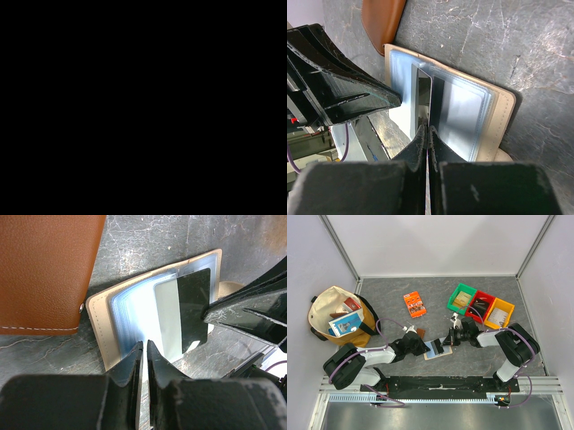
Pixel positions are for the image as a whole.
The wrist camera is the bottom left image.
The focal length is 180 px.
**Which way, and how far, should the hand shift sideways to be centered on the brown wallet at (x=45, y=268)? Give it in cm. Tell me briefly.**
4.5cm left to line up with the brown wallet at (x=45, y=268).

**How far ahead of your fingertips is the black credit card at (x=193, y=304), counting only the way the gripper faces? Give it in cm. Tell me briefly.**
3.9cm from the fingertips.

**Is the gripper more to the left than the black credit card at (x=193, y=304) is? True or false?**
true

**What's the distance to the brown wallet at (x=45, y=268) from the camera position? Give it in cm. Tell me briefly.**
Its depth is about 8.0cm.

